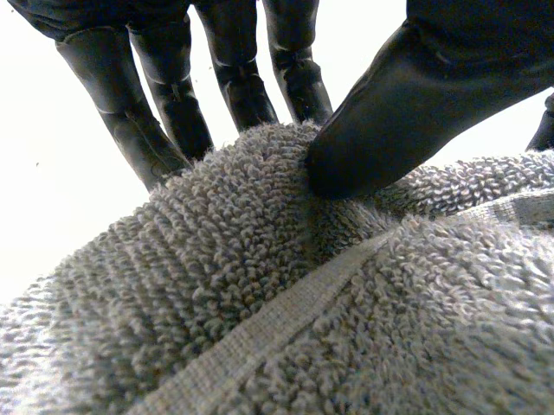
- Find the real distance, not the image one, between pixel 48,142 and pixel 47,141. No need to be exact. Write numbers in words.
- three millimetres
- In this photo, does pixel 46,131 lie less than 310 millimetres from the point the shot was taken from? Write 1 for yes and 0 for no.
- 0
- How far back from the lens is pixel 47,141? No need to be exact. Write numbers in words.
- five hundred fifty-nine millimetres
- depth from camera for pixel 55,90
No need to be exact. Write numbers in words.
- five hundred fifty-one millimetres
